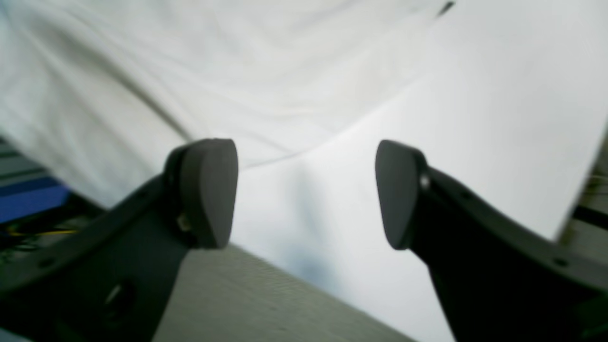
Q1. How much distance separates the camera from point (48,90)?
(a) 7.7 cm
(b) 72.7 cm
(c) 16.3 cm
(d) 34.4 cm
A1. c

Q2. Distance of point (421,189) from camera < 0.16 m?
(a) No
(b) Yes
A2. b

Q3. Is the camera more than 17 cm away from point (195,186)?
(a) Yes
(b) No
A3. b

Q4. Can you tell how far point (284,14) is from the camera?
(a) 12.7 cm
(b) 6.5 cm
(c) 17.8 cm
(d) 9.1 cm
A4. c

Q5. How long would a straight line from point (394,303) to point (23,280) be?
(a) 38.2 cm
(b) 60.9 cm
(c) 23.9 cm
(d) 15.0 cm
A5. c

